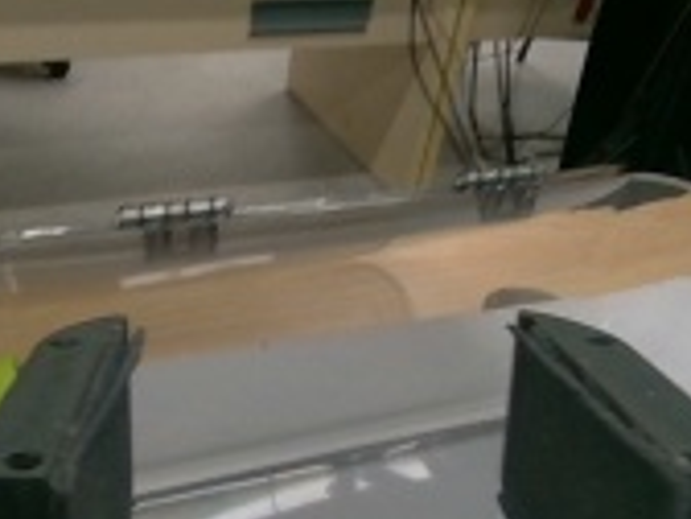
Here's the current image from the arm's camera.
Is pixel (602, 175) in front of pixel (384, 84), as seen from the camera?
Yes.

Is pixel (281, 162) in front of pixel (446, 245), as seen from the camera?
No.

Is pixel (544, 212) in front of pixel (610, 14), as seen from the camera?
Yes.

